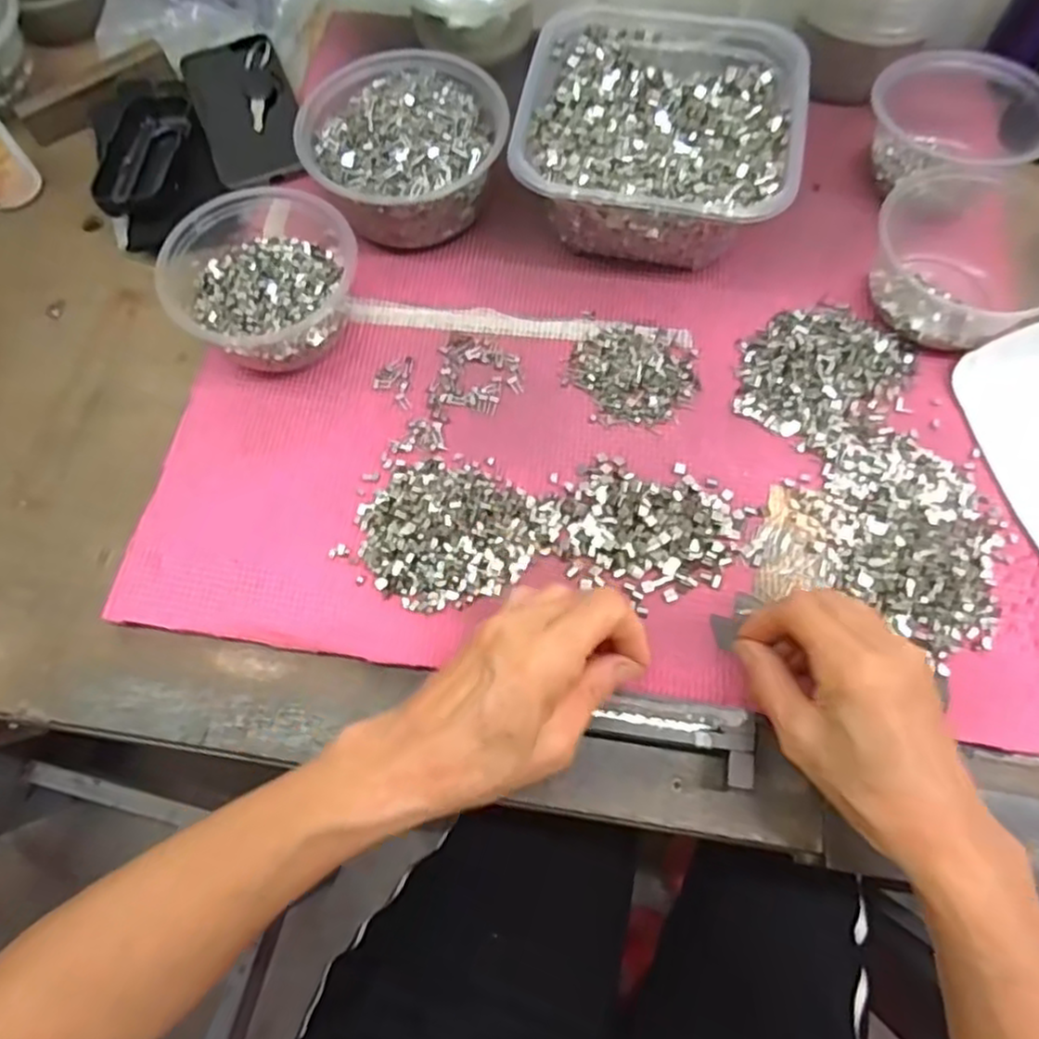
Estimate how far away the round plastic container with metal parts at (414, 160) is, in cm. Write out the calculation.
Opposite edges: (293, 140), (507, 140)
True size ≈ 14.7 cm
Size in pixels = 507 − 293 = 214 px
Focal length ≈ 720 px
Depth = focal length × true size / size in pixels = 720 × 14.7 / 214 = 49.5 cm
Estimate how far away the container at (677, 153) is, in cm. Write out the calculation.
Opposite edges: (510, 136), (806, 136)
True size ≈ 20.0 cm
Size in pixels = 806 − 510 = 296 px
Depth = focal length × true size / size in pixels = 720 × 20.0 / 296 = 48.6 cm
